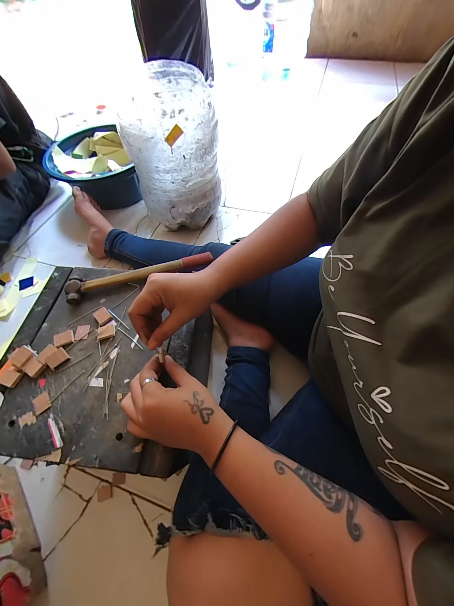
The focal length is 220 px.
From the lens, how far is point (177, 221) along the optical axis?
26.09 inches

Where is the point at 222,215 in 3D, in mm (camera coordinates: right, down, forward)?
(-14, -303, 769)

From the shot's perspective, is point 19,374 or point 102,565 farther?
point 102,565

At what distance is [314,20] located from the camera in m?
1.452

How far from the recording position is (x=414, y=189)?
0.548 ft

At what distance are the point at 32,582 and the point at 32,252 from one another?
2.497 feet

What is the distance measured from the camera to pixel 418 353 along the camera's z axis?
15.5 cm

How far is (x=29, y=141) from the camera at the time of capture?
738 mm

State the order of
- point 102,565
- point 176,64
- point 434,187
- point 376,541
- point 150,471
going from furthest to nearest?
point 176,64
point 102,565
point 150,471
point 376,541
point 434,187

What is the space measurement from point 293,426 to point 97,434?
0.261 meters

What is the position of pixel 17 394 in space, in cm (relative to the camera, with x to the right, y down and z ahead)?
(-27.6, 12.0, 29.3)

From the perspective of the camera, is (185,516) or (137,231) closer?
(185,516)

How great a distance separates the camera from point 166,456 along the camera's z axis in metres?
0.254

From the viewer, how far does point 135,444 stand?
258 millimetres

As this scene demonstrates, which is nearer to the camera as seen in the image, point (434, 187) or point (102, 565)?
point (434, 187)

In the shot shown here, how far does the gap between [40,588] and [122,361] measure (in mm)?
373

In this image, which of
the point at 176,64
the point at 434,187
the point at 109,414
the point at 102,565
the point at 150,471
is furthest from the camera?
the point at 176,64

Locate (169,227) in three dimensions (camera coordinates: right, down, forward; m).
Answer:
(-0.182, -0.238, 0.704)

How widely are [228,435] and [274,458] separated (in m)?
0.050

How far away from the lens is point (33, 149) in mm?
754

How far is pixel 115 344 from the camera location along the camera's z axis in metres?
0.322

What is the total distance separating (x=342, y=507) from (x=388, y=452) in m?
0.079

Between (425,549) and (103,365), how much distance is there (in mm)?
354
